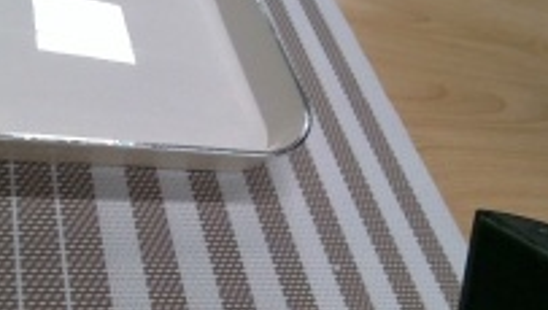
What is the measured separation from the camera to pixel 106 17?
22.9 cm

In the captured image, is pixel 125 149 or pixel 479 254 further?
pixel 125 149

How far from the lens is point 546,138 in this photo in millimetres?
342

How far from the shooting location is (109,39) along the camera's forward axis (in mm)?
222

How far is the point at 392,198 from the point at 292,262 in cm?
6.5

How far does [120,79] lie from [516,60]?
10.70 inches

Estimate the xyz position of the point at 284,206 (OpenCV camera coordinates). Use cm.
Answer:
(0.3, 1.8, 21.0)

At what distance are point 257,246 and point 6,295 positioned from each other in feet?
0.270

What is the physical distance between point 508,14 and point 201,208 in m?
0.322

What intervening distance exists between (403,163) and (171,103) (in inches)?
4.15

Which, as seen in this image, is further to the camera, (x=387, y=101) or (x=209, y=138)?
(x=387, y=101)

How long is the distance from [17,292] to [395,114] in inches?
7.69

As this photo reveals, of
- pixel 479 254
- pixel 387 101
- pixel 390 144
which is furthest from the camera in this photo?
pixel 387 101

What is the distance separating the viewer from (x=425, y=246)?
0.768 feet

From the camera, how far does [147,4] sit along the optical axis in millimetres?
248

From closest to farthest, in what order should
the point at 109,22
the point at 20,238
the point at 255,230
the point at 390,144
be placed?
1. the point at 20,238
2. the point at 255,230
3. the point at 109,22
4. the point at 390,144

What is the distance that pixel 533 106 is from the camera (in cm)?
36.0

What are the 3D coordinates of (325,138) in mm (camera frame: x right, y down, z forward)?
(20, -6, 248)

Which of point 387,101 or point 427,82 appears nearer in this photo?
point 387,101

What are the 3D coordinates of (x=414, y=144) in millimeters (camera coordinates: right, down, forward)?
(60, -4, 277)

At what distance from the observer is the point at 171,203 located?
0.608ft

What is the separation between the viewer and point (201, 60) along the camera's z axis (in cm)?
24.1

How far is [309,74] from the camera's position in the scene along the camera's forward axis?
273mm
